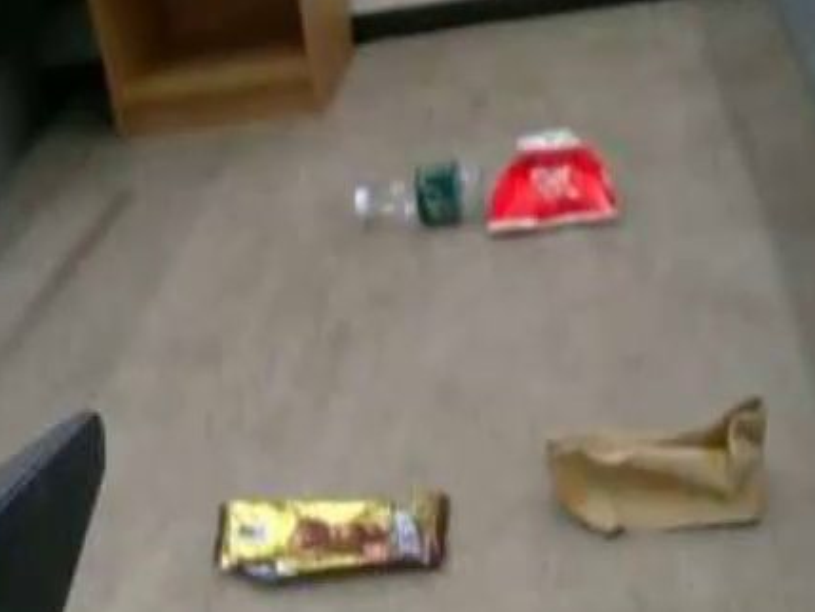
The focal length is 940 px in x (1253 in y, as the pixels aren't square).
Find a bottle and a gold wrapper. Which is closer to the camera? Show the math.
Bottle: at (439, 196), depth ≈ 124.2 cm
Gold wrapper: at (274, 538), depth ≈ 82.5 cm
Depths: 82.5 < 124.2
Closer: gold wrapper
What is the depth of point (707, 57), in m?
1.558
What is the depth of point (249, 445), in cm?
96.7
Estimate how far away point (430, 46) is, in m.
1.853
